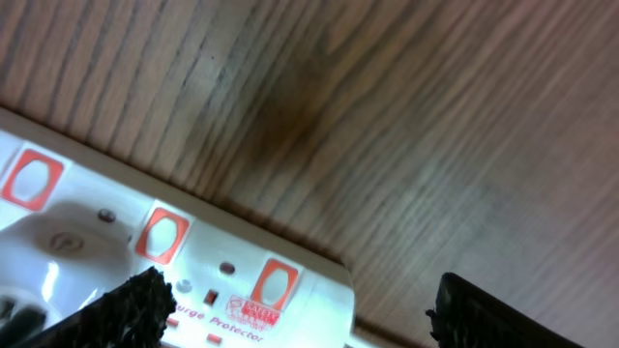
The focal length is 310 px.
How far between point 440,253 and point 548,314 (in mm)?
88

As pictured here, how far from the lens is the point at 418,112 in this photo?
148mm

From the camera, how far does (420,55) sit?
140 millimetres

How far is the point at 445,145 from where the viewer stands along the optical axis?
153mm

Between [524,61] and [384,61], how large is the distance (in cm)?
6.7

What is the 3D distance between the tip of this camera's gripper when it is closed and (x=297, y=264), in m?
0.052

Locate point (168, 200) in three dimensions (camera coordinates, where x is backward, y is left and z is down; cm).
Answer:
(-13.8, 6.1, 1.2)

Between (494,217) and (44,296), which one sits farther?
(494,217)

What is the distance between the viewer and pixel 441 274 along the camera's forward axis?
6.93 inches

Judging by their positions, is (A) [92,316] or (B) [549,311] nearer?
(A) [92,316]

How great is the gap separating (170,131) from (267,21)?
0.066 metres

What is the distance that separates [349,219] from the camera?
0.533 ft

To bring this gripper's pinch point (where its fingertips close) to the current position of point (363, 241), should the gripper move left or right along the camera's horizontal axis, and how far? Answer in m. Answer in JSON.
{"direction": "right", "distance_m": 0.030}

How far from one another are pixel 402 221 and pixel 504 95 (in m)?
0.078

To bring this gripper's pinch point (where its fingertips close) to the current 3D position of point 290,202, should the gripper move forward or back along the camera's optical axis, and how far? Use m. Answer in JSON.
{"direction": "forward", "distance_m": 0.063}

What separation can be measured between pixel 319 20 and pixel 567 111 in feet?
0.424

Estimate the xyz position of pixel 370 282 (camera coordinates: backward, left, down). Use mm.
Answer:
(-175, -36, 62)

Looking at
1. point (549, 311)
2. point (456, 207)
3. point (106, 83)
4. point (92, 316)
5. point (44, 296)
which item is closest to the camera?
point (92, 316)

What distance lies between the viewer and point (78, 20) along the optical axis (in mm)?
129

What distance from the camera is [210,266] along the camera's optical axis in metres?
0.138

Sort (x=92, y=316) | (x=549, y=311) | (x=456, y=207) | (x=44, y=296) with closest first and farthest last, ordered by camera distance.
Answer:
(x=92, y=316)
(x=44, y=296)
(x=456, y=207)
(x=549, y=311)

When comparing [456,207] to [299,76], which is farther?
[456,207]

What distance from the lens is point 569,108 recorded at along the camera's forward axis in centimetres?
15.3

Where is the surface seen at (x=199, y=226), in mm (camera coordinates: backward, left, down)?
(-137, 47, 24)

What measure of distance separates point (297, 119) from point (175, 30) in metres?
0.064

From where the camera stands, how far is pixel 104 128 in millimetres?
142

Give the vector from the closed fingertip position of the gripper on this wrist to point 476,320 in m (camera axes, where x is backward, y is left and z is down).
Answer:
(0.019, -0.042, 0.001)
